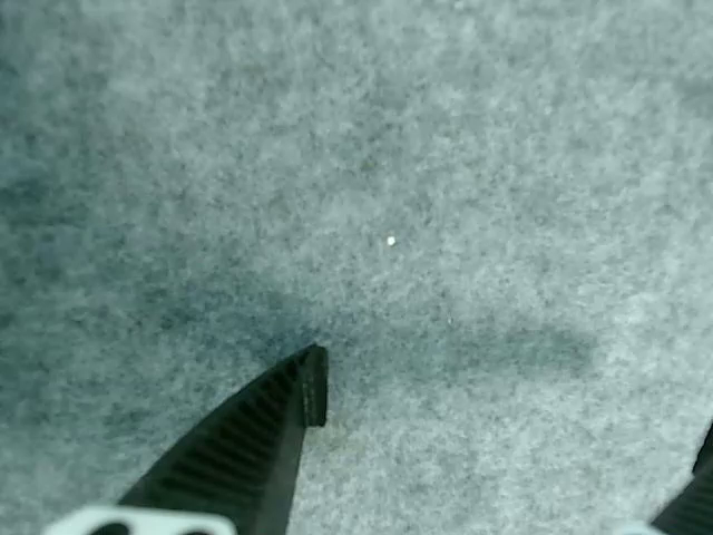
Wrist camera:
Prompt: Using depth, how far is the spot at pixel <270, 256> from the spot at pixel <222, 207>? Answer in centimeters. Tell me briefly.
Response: roughly 1.5 centimeters

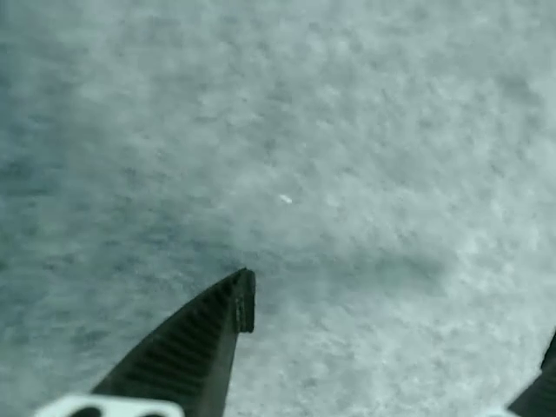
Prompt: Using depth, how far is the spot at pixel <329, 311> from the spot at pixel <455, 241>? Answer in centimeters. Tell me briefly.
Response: roughly 4.8 centimeters

